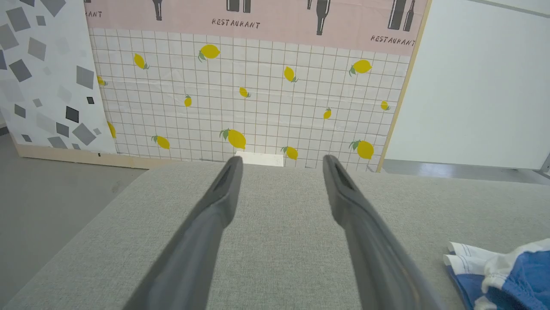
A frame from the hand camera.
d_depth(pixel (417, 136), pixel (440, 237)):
835 mm
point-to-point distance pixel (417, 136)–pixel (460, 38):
486 mm
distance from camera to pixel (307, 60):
821 mm
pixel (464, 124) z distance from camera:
1094 mm
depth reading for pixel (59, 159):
1048 mm
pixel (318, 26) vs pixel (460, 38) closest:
pixel (318, 26)
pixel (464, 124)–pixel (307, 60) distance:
953 mm
